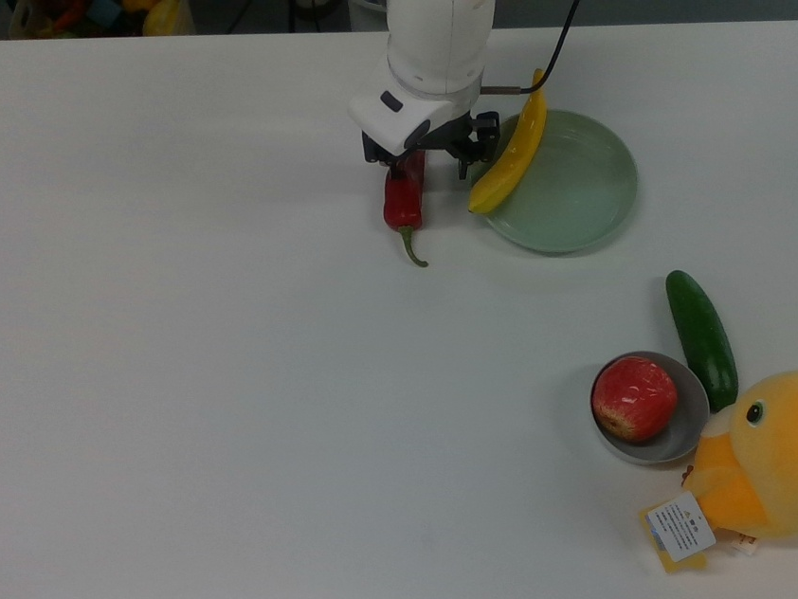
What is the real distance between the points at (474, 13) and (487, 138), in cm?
22.5
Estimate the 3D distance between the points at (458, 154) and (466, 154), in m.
0.01
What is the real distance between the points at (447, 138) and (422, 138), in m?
0.03
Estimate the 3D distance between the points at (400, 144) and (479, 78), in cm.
9.2
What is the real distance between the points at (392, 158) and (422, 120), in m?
0.16
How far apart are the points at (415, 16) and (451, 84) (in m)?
0.09
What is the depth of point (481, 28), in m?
0.68
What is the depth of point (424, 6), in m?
0.64
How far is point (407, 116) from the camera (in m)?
0.74
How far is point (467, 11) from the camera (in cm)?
64.7
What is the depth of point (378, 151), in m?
0.89
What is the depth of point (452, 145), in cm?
86.8
